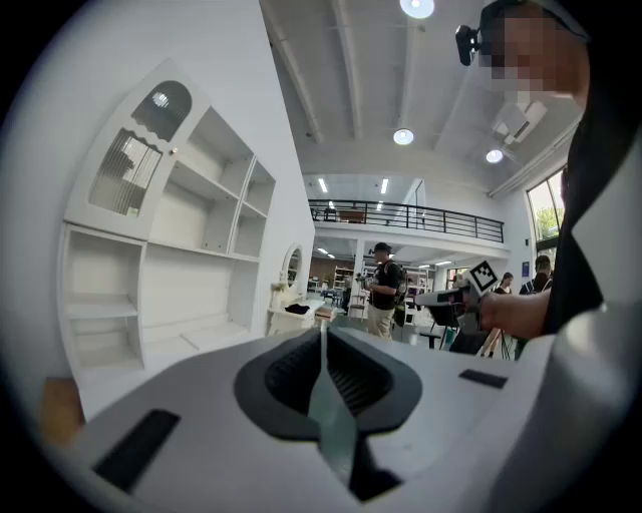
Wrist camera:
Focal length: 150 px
**farther from camera: the point at x=450, y=231 or the point at x=316, y=191?**
The point at x=316, y=191

**In this picture, how far from the camera is the point at x=309, y=190 (metres)?**
5.83 meters

**The point at x=442, y=233 — depth (metres)?**
3.93 meters

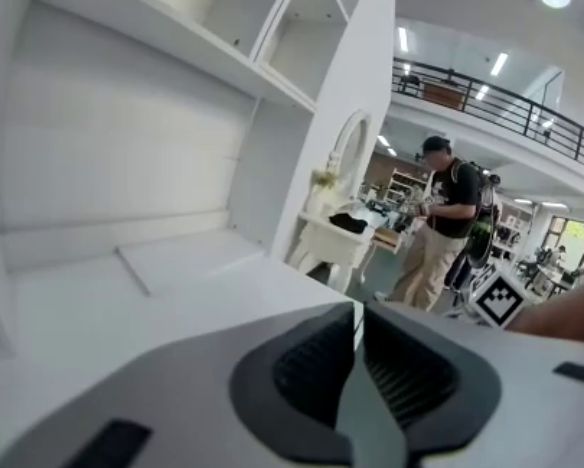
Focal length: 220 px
**farther from camera: the point at x=443, y=75 or the point at x=316, y=188?**
The point at x=443, y=75

**In this picture, how far from the camera is the point at x=356, y=97 (metres)?**
1.28 meters

**The point at x=209, y=55 — depth (metres)?**
0.35 meters

